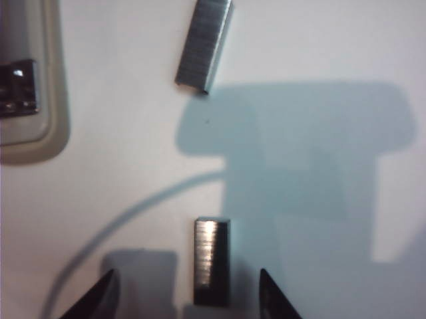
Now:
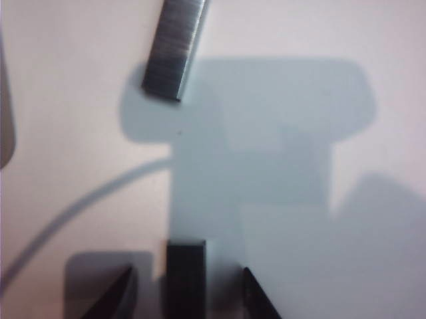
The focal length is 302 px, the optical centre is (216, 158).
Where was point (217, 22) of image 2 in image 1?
[241, 24]
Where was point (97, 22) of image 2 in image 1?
[139, 30]
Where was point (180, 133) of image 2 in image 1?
[207, 122]
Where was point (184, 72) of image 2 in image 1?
[211, 67]
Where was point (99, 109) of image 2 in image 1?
[139, 103]
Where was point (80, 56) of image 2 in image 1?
[124, 59]
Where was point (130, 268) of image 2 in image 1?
on the gripper
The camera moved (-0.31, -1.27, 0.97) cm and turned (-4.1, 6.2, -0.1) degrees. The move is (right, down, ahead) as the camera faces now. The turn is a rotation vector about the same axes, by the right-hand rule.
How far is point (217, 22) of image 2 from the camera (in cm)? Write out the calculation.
Match in image 1: (241, 24)
Lens distortion: small
With the camera's turn undone = (241, 24) rotated by (4.1, -6.2, 0.1) degrees = (209, -2)
Shift in y = -2 - 22 = -24 px
Pixels from centre = -2 - 158 = -160 px
Depth = (focal length · move down - pixels from centre · move ahead) / shift = (302 · (-1.27) - (-160) · 0.97) / (-24) = (-383.54 - (-155.2)) / (-24) = -228.34 / (-24) = 9.5 cm
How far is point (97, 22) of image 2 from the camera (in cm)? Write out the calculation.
Match in image 1: (139, 30)
Lens distortion: small
With the camera's turn undone = (139, 30) rotated by (4.1, -6.2, 0.1) degrees = (100, -2)
Shift in y = -2 - 22 = -24 px
Pixels from centre = -2 - 158 = -160 px
Depth = (focal length · move down - pixels from centre · move ahead) / shift = (302 · (-1.27) - (-160) · 0.97) / (-24) = (-383.54 - (-155.2)) / (-24) = -228.34 / (-24) = 9.5 cm
